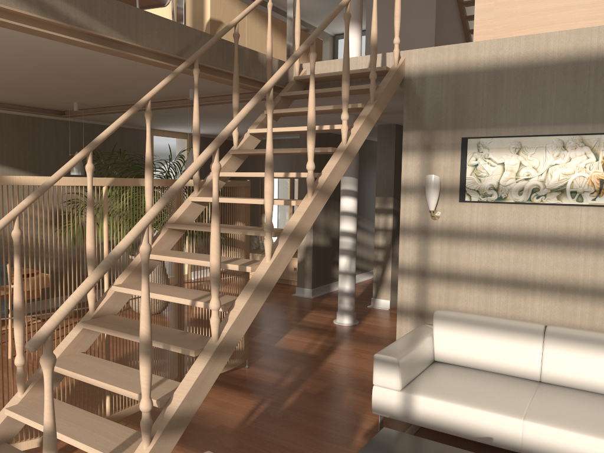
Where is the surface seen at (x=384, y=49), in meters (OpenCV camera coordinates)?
(1.28, -2.75, 8.12)

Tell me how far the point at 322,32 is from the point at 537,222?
30.4 ft

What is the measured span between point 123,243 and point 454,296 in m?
2.85

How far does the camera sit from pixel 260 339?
544 cm

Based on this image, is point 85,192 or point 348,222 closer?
point 348,222

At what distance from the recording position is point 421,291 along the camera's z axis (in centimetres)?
423

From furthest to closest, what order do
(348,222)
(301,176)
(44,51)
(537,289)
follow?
(348,222)
(537,289)
(44,51)
(301,176)

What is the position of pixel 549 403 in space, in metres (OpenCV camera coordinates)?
(1.41, 1.01, 2.99)

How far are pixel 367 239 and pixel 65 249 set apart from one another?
4.73m

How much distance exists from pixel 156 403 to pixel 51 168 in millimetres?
5148

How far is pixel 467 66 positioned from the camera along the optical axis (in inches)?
155

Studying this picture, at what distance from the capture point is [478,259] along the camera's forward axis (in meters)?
3.98

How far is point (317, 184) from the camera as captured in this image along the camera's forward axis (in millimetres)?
3214

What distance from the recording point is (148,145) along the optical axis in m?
3.24

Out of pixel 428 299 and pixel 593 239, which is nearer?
pixel 593 239

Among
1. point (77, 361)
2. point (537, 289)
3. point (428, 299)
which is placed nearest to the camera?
point (77, 361)

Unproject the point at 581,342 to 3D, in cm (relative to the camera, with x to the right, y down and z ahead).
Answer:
(172, 72, 323)

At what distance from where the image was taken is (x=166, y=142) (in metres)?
8.11

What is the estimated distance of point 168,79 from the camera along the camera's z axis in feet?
11.0

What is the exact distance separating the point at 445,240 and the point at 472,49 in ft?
4.77

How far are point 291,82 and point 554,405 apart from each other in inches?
124

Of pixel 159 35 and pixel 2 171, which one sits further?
pixel 2 171

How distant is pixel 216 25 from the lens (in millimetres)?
5335
